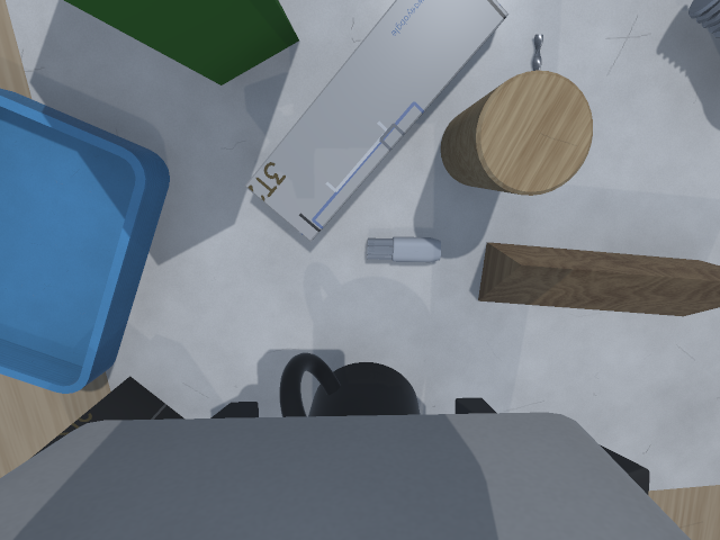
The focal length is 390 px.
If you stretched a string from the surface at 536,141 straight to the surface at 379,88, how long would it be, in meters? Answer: 0.092
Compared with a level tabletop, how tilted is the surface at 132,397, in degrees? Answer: 90
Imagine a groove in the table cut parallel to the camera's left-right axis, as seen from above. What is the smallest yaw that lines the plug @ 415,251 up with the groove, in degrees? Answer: 0
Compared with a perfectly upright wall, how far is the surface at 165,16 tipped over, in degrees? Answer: 0
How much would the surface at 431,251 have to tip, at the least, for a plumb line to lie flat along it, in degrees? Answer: 83
